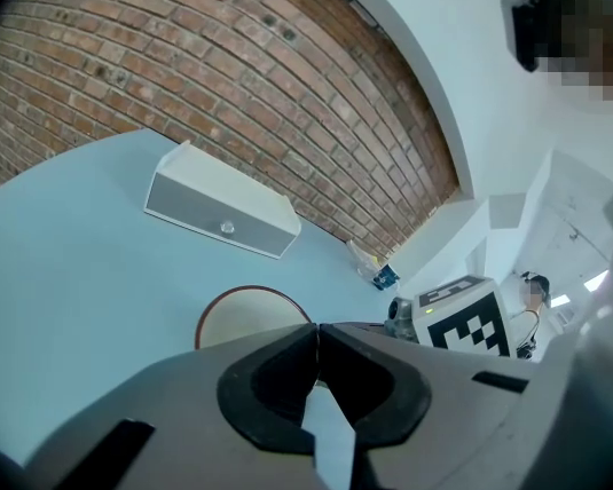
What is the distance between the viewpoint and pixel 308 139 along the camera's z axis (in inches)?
19.21

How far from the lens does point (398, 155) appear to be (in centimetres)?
58.4

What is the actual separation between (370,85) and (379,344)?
26.45 inches

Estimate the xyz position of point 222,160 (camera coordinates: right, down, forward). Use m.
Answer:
(-0.253, -0.252, 0.463)

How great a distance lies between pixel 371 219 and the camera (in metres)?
0.754

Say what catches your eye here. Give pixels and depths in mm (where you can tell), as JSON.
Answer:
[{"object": "long white box", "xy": [224, 215], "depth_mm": 239}, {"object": "flat cream disc", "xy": [250, 315]}]

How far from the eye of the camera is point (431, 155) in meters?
0.611

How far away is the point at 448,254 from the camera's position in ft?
2.623

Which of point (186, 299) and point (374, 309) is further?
point (374, 309)

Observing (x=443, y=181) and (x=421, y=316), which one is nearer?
(x=421, y=316)

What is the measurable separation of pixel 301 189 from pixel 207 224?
40.8 centimetres

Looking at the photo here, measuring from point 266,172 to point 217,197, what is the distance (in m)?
0.345

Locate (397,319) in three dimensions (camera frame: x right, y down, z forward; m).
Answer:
(0.080, 0.067, 0.135)

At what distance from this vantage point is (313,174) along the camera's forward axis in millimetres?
564

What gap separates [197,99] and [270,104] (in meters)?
0.204

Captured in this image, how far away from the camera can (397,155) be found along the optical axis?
0.585 meters

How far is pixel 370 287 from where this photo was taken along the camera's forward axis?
1.899ft

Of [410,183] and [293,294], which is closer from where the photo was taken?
[293,294]
